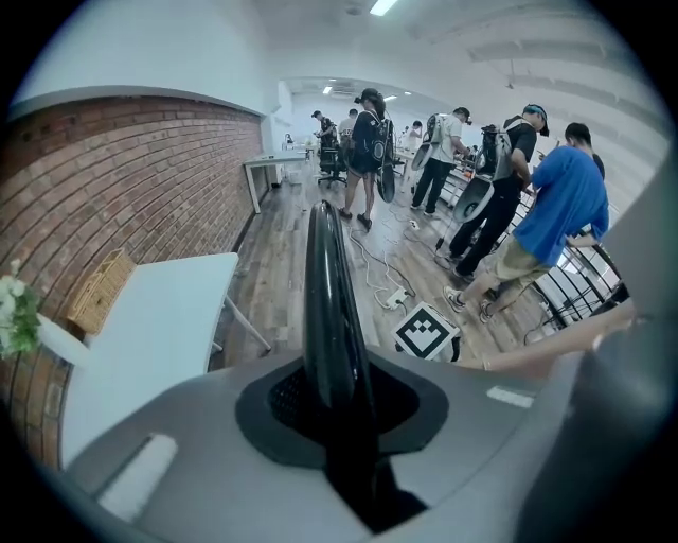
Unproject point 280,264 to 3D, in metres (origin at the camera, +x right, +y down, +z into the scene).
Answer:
(-0.542, -0.028, 1.446)

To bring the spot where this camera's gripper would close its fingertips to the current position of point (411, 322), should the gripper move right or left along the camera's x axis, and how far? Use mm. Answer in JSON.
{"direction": "right", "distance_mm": 93}

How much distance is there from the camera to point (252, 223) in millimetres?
1980

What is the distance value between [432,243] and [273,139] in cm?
323.3

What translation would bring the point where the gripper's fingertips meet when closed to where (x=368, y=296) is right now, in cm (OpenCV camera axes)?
(22.8, 17.5, 112.9)

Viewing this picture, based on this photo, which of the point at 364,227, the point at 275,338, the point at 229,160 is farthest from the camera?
the point at 364,227

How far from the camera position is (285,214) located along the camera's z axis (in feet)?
7.072

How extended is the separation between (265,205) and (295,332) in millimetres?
2218

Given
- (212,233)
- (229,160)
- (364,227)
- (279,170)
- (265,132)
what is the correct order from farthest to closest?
(279,170) > (265,132) > (364,227) > (229,160) > (212,233)

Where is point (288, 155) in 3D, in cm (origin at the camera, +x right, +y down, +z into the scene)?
(-66.9, -151.8, 185.7)

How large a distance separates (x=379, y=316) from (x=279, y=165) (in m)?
3.517

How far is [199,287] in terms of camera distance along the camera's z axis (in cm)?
32.8

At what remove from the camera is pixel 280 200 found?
8.282 ft

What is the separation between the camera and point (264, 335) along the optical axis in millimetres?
966

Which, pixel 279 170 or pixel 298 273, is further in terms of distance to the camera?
pixel 279 170

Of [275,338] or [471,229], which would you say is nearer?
[275,338]

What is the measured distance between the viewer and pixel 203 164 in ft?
2.942

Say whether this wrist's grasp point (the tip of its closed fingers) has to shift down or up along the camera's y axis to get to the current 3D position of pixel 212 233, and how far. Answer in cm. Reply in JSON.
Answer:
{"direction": "up", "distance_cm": 33.0}

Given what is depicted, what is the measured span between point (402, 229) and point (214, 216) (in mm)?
2092

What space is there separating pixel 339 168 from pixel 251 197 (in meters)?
1.979

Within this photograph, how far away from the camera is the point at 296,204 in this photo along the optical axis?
7.979ft

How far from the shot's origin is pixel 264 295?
119.4 centimetres

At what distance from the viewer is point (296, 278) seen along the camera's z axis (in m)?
1.336

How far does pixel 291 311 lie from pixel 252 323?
294mm

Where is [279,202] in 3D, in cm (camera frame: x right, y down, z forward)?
(-98.9, -109.9, 248.5)

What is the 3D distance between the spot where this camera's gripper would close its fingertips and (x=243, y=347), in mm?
1105

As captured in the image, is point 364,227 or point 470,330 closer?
point 470,330
